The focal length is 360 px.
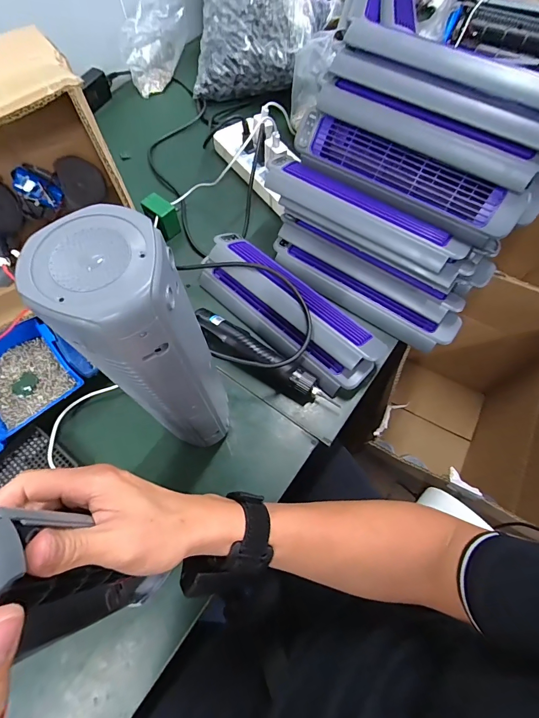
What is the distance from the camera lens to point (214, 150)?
27.88 inches

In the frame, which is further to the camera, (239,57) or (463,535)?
(239,57)

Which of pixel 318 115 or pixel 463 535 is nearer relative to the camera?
pixel 463 535

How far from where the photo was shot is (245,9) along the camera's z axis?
672 mm

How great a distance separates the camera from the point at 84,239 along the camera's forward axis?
202 millimetres

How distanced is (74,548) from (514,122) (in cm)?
55.6

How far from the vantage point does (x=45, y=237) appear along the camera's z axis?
0.661ft

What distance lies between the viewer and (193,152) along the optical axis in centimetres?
70.1

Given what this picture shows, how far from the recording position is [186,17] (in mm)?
836

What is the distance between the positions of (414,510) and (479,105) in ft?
1.513

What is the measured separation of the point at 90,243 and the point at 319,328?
320 mm

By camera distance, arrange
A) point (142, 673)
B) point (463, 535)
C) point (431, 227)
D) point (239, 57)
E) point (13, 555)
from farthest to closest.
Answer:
point (239, 57) → point (431, 227) → point (142, 673) → point (463, 535) → point (13, 555)

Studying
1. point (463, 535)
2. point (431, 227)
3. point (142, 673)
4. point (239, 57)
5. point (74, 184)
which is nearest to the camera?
point (463, 535)

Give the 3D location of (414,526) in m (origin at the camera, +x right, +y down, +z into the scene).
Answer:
(0.131, 0.151, 0.324)

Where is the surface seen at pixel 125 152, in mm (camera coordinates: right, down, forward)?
(-280, -402, 697)

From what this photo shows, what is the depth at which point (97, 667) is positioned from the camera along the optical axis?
372 millimetres

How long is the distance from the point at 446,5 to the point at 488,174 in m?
0.693

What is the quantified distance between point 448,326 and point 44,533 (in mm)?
504

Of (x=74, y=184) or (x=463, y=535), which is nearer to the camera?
(x=463, y=535)

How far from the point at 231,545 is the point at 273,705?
289 millimetres

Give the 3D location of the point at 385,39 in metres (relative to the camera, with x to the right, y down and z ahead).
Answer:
(0.141, -0.389, 0.437)

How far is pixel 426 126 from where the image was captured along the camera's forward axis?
1.478 feet

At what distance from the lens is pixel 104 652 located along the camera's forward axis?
0.377 m
